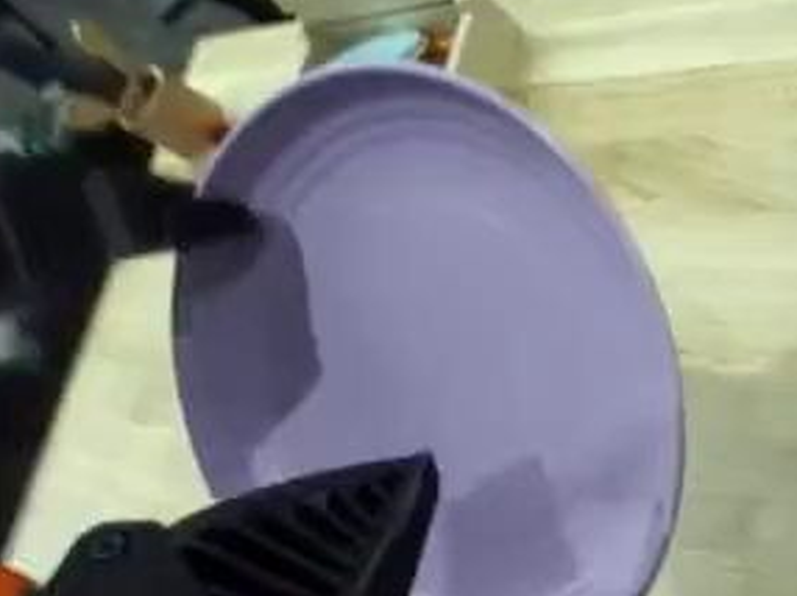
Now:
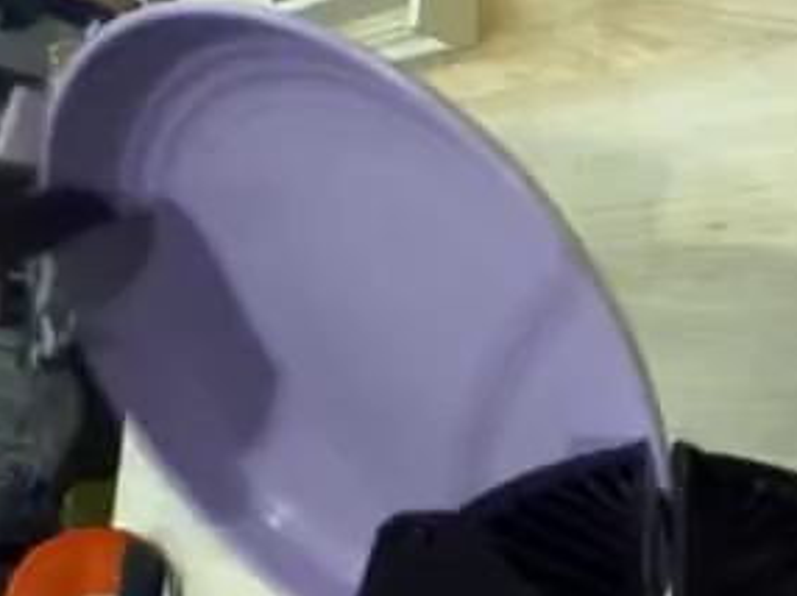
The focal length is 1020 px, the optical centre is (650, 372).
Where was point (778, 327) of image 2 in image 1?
[723, 442]
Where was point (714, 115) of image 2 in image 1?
[689, 260]
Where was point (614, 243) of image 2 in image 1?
hidden
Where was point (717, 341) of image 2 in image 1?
hidden
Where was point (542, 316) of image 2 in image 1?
[614, 354]
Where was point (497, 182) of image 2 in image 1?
[605, 251]
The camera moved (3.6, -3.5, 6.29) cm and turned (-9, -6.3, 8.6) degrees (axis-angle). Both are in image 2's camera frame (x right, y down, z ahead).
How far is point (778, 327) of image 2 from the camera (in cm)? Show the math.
Match in image 1: (723, 442)
Lens distortion: small
With the camera's turn undone = (723, 442) rotated by (9, 6.3, -8.6) degrees = (835, 261)
Parallax in y = 261 - 327 = -66 px
Pixels from centre = 261 - 372 = -111 px
Depth = (focal length * move down - pixels from centre * move ahead) / parallax = (1020 * (-3.5) - (-111) * 6.29) / (-66) = (-3570 - (-698.19)) / (-66) = -2871.81 / (-66) = 43.5 cm
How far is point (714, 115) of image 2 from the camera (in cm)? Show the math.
Match in image 1: (689, 260)
Lens distortion: small
With the camera's turn undone = (689, 260) rotated by (9, 6.3, -8.6) degrees = (775, 79)
Parallax in x = 775 - 714 = 61 px
Pixels from centre = 775 - 650 = 125 px
Depth = (focal length * move right - pixels from centre * move ahead) / parallax = (1020 * 3.6 - 125 * 6.29) / 61 = (3672 - 786.25) / 61 = 2885.75 / 61 = 47.3 cm
